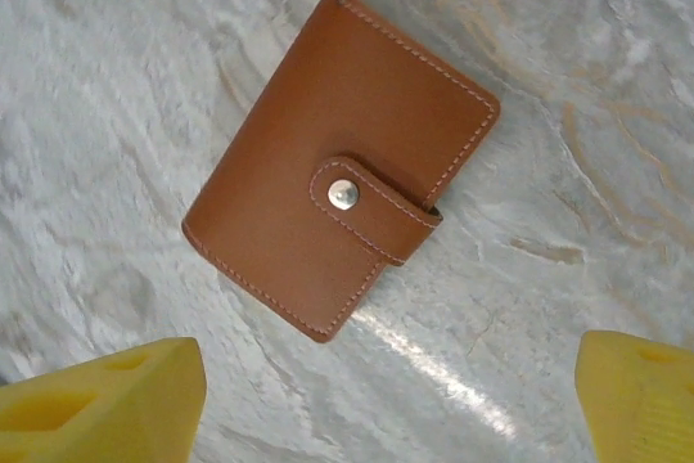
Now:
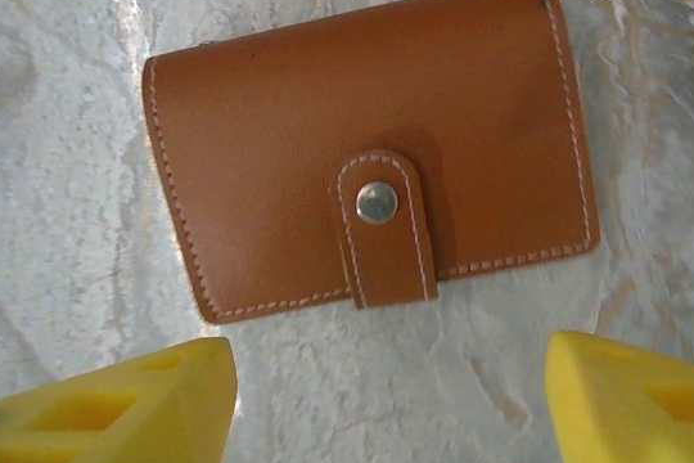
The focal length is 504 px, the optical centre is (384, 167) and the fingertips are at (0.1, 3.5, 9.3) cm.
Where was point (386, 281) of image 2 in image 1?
[393, 235]
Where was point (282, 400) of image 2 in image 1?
[419, 363]
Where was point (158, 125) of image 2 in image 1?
[208, 251]
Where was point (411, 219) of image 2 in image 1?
[372, 187]
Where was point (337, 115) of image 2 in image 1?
[286, 165]
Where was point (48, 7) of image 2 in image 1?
[126, 238]
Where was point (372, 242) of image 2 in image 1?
[361, 218]
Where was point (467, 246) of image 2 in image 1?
[424, 174]
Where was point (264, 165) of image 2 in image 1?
[274, 226]
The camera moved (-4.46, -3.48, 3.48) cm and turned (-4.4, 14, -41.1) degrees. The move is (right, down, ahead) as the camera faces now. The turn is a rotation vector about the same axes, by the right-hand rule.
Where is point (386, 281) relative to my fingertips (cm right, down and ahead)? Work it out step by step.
Same point in image 1: (393, 235)
Lens distortion: small
Without the rotation = (393, 235) rotated by (4.4, -14, 41.1) degrees = (243, 146)
Shift in x = 243 − 386 = -143 px
Pixels from centre = 243 − 384 = -141 px
Depth = (focal length × move right − pixels from centre × move ahead) / shift = (504 × (-4.46) − (-141) × 3.48) / (-143) = (-2247.84 − (-490.68)) / (-143) = -1757.16 / (-143) = 12.3 cm
Right of the camera = (x − centre x) × depth / focal length = (386 − 384) × 12.3 / 504 = 0.0 cm
Down from the camera = (y − centre y) × depth / focal length = (281 − 167) × 12.3 / 504 = 2.8 cm
From the fingertips = (right, down, depth) − fingertips = (0.0, 2.8, 12.3) − (0.1, 3.5, 9.3) = (-0.1, -0.7, 3.0) cm
Is that point where the fingertips would close? no
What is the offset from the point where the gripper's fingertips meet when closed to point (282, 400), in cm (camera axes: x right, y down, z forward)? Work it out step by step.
Same point in image 1: (419, 363)
Lens distortion: small
Without the rotation = (419, 363) rotated by (4.4, -14, 41.1) degrees = (178, 262)
Shift in y = 262 − 400 = -138 px
Pixels from centre = 262 − 167 = 95 px
Depth = (focal length × move down − pixels from centre × move ahead) / shift = (504 × (-3.48) − 95 × 3.48) / (-138) = (-1753.92 − 330.6) / (-138) = -2084.52 / (-138) = 15.1 cm
Right of the camera = (x − centre x) × depth / focal length = (282 − 384) × 15.1 / 504 = -3.1 cm
Down from the camera = (y − centre y) × depth / focal length = (400 − 167) × 15.1 / 504 = 7.0 cm
From the fingertips = (right, down, depth) − fingertips = (-3.1, 7.0, 15.1) − (0.1, 3.5, 9.3) = (-3.2, 3.5, 5.8) cm
Is that point where the fingertips would close? no
